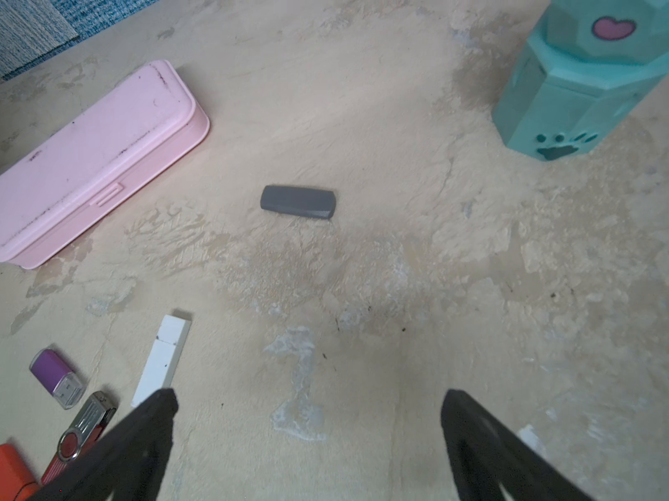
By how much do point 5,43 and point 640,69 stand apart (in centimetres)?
64.5

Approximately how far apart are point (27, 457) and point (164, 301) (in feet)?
0.44

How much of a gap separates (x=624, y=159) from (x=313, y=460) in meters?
0.24

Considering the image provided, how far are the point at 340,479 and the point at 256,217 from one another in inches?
6.30

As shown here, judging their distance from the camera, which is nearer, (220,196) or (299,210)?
(299,210)

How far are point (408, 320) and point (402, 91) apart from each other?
0.16 m

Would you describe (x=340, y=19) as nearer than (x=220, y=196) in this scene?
No

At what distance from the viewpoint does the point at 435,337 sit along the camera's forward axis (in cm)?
16.6

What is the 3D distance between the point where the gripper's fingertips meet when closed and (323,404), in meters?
0.07

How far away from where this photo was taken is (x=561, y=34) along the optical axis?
0.459 ft

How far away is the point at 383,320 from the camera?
0.17 meters

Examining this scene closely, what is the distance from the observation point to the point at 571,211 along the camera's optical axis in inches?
6.98

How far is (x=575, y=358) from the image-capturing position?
0.15 m

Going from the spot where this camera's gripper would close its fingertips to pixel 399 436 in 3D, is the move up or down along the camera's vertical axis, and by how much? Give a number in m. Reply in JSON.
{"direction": "down", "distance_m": 0.041}

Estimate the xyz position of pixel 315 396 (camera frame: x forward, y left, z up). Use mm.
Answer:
(164, 12, -79)

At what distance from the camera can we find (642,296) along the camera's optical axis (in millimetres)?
159

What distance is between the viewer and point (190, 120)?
0.22 meters

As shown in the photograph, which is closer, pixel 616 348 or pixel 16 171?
pixel 616 348

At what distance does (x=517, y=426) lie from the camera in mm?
148

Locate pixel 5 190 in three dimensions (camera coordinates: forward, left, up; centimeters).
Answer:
(22.0, 28.9, 4.9)

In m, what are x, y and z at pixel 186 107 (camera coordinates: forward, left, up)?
(0.218, 0.121, 0.109)

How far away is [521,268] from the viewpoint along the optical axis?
0.17m

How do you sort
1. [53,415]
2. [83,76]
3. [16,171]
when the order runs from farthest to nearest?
[83,76]
[16,171]
[53,415]

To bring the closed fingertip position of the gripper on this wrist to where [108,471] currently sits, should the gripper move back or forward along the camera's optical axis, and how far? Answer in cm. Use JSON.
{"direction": "back", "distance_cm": 3.5}

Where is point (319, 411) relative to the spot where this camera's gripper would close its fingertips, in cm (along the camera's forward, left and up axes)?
(6.6, 0.1, -3.6)

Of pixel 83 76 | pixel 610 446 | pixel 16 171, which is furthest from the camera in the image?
pixel 83 76

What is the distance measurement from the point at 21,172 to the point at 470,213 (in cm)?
36.6
